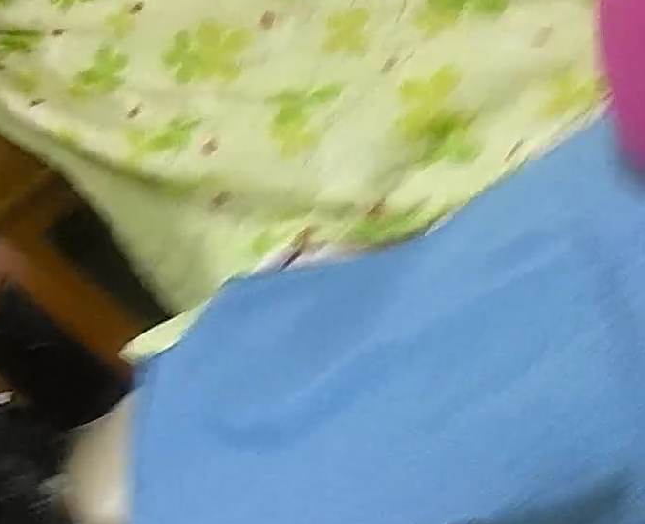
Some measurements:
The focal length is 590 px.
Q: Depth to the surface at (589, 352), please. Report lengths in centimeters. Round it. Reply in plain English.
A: The camera is separated from the surface at (589, 352) by 23 cm.
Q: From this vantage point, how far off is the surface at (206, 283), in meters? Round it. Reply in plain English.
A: The range from the camera to the surface at (206, 283) is 0.98 m.
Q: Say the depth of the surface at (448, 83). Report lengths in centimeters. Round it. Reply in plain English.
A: The camera is separated from the surface at (448, 83) by 62 cm.
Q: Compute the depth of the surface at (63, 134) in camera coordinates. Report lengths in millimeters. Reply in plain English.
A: The surface at (63, 134) lies at roughly 849 mm from the camera.
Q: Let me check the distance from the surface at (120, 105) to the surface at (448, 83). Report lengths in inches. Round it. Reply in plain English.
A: Taking depth into account, the surface at (120, 105) and the surface at (448, 83) are 20 in apart.
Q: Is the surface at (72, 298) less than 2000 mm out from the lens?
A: Yes
